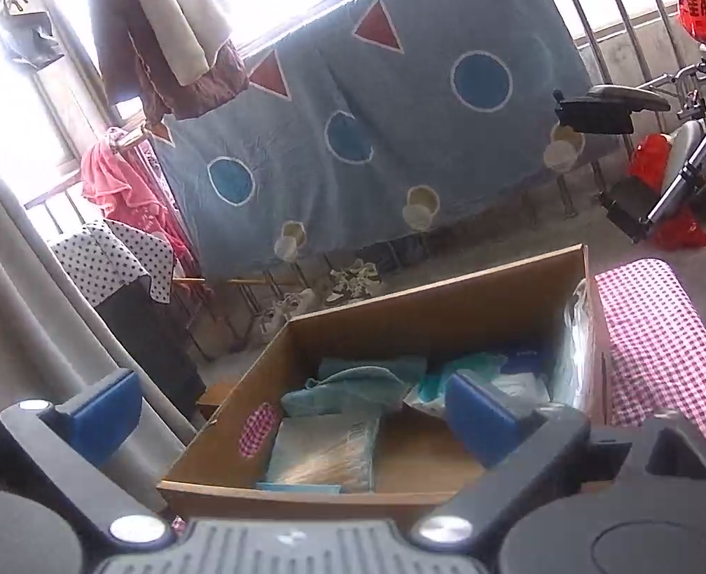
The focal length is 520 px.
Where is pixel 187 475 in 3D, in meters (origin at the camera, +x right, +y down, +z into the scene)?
(-0.170, 0.202, 0.508)

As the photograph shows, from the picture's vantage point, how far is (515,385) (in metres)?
0.549

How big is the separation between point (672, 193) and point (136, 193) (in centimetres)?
244.3

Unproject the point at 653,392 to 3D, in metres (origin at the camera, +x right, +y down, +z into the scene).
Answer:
(0.309, 0.109, 0.464)

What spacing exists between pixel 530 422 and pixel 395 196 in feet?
6.298

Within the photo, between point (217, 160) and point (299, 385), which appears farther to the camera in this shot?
point (217, 160)

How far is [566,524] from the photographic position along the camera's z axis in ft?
0.213

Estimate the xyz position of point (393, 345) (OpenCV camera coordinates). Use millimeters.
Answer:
(52, 73, 654)

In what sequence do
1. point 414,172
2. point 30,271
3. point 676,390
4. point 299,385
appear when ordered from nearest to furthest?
point 676,390 → point 299,385 → point 30,271 → point 414,172

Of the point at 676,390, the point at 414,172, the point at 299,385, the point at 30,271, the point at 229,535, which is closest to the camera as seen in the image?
the point at 229,535

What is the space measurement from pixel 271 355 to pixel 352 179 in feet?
4.582

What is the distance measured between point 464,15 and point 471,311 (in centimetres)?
139.2

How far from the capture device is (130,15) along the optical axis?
145.7 centimetres

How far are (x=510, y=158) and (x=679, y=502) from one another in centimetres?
189.0

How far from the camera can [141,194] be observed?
8.458 ft

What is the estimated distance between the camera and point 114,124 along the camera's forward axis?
2667mm

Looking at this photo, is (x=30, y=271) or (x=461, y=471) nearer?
(x=461, y=471)

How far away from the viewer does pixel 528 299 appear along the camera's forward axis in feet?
1.848

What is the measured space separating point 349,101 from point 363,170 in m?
0.268

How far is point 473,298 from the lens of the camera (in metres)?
0.587

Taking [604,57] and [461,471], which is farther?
[604,57]

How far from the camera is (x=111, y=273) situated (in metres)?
1.750

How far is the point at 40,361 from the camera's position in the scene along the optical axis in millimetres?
1296
